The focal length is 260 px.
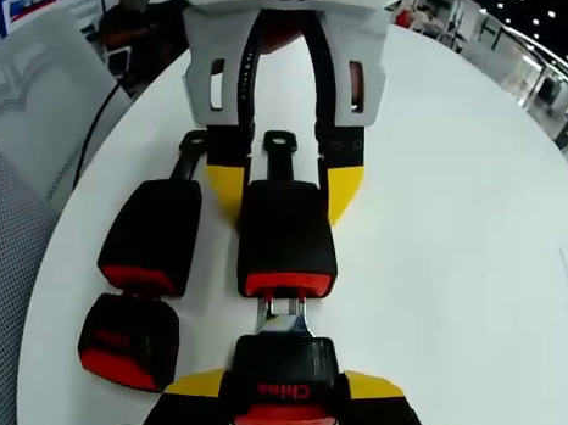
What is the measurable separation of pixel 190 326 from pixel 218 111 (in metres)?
0.119

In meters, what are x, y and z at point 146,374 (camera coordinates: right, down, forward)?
(-0.064, 0.073, 0.090)

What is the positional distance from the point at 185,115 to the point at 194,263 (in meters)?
0.185

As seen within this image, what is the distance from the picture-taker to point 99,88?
24.1cm

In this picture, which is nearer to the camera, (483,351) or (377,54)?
(377,54)

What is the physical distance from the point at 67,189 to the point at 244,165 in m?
0.213

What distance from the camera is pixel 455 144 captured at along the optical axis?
28.9cm

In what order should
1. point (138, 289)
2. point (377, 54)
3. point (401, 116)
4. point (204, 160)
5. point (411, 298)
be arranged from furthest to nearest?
point (401, 116), point (204, 160), point (411, 298), point (138, 289), point (377, 54)

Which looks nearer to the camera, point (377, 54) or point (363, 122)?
point (377, 54)

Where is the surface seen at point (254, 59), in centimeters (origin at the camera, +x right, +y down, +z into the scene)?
(-1.4, -7.7, 11.2)

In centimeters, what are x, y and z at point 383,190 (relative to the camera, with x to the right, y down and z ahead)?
(8.5, -2.1, 21.1)

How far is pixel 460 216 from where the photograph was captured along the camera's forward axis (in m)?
0.207

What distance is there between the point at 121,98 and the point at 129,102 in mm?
16

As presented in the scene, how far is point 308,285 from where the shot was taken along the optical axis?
5.28 inches

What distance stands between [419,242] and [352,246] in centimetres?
5.9

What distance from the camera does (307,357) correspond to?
0.345 ft

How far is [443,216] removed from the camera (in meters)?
0.203

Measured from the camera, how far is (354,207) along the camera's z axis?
0.196m

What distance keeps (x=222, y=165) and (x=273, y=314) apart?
3.46 inches

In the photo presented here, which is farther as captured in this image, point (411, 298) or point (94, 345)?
point (411, 298)

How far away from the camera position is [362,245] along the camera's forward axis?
0.175 metres

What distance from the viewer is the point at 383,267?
16.6 centimetres

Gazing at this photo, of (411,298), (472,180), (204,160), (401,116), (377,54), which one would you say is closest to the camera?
(377,54)
